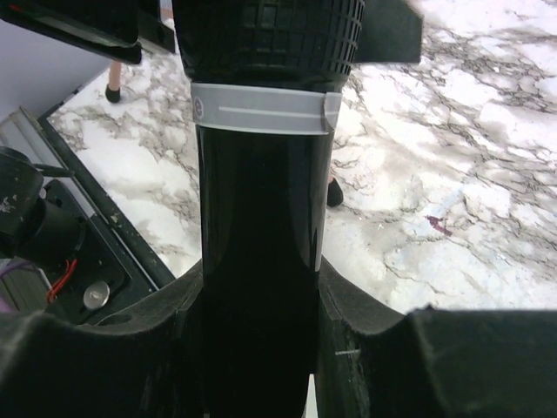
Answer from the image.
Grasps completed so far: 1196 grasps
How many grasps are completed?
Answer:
1196 grasps have been completed so far.
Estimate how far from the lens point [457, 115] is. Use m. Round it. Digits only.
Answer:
0.36
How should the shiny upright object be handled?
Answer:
Grip it firmly but gently around its shaft
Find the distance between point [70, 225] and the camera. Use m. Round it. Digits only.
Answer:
0.37
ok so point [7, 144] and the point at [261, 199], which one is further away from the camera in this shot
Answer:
point [7, 144]
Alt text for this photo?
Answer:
Glossy black cylinder above a marbled surface
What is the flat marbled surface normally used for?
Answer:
setting things on
